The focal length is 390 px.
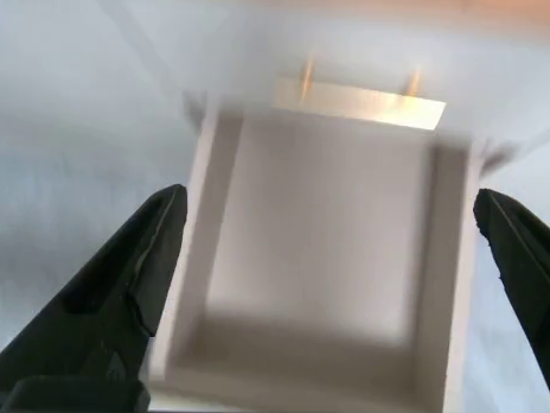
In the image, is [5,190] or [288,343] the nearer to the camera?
[288,343]

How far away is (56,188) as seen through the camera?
3.395ft

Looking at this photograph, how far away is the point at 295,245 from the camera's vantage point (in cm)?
63.0

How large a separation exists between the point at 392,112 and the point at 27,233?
0.99 meters

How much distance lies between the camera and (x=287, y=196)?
0.64 meters

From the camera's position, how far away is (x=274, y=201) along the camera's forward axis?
2.103 feet

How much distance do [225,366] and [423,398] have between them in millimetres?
285

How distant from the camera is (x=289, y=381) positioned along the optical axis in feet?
1.87

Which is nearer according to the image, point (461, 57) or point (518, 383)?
point (461, 57)

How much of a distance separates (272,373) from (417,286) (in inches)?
10.01

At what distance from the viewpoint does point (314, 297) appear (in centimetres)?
61.0

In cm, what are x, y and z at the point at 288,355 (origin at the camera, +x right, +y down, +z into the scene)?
(2.2, 22.6, 58.5)

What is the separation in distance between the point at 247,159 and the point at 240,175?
0.03 meters

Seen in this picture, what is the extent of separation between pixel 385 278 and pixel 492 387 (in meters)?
0.55

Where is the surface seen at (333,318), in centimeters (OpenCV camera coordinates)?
(9.2, 17.4, 59.6)

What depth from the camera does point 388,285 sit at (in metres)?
0.60

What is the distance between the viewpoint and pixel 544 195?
562 mm

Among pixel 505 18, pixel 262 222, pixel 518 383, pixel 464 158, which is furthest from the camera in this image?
pixel 518 383

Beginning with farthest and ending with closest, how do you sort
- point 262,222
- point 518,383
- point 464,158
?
point 518,383 > point 262,222 > point 464,158

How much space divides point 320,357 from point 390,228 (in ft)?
0.76

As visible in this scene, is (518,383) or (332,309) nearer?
(332,309)

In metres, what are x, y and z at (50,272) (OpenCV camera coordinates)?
(-0.551, 0.162, 0.993)

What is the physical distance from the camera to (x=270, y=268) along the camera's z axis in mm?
626
